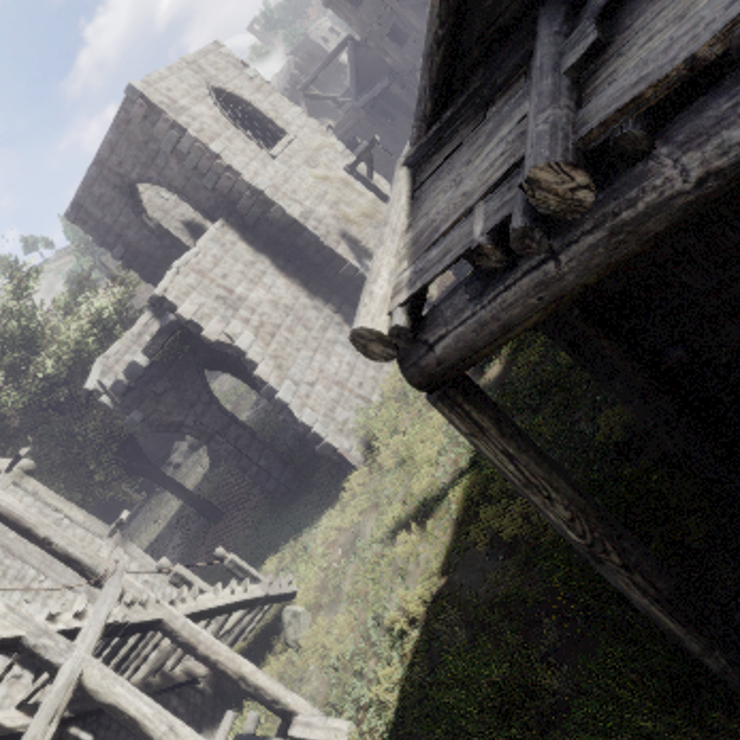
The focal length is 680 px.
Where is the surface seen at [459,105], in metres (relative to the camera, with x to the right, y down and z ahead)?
(0.86, -2.59, 6.46)

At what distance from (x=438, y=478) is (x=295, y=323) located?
6.77 meters

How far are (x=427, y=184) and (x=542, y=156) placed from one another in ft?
8.23

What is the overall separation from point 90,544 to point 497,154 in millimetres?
14379

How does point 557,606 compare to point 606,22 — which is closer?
point 606,22

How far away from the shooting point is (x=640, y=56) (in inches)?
166

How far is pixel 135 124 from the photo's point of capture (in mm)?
19372

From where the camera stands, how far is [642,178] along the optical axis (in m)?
4.10

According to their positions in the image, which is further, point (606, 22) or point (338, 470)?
point (338, 470)

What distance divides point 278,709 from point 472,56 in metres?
10.9

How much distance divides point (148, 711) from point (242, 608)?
15.8 ft

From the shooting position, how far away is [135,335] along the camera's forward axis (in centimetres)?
1973

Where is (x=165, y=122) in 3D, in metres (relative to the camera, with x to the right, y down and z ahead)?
(-6.11, -7.43, 19.03)

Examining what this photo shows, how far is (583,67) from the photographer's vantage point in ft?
15.4

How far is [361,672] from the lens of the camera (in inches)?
499

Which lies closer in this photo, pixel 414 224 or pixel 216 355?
pixel 414 224

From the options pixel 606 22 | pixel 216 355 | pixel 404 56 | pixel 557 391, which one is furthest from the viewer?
pixel 404 56

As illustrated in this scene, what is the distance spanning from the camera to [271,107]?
22.8 meters

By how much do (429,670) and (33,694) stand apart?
608 centimetres

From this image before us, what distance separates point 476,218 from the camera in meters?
5.16

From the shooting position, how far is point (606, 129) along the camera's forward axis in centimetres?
413

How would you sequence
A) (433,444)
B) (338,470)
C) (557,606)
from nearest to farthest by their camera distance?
1. (557,606)
2. (433,444)
3. (338,470)

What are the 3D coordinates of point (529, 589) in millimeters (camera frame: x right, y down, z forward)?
(2110, 2891, 10106)
